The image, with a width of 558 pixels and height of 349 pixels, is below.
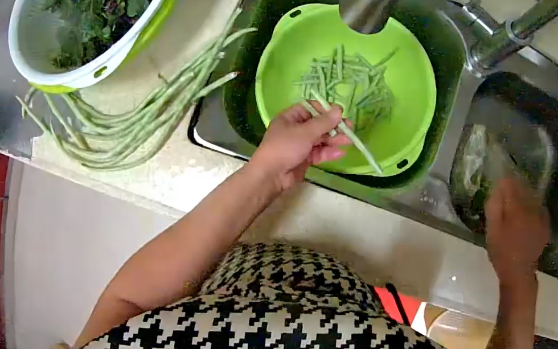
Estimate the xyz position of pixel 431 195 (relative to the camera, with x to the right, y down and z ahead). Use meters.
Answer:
(0.245, 0.028, 0.526)

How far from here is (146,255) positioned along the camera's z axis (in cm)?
33.5

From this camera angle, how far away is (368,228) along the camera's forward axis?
0.493 metres

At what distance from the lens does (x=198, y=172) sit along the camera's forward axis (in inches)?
20.38

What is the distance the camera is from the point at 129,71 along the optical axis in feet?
1.740

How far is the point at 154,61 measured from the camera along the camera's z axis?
531 mm

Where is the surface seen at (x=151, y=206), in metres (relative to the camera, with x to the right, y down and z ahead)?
(-0.204, 0.046, 0.534)

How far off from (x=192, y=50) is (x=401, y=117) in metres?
0.413

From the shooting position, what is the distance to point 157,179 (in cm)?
52.1

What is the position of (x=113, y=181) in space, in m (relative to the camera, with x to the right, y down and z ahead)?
(-0.271, 0.002, 0.526)

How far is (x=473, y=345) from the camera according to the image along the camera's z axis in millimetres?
491

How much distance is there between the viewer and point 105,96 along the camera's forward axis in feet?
1.730

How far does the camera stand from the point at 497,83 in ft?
1.777
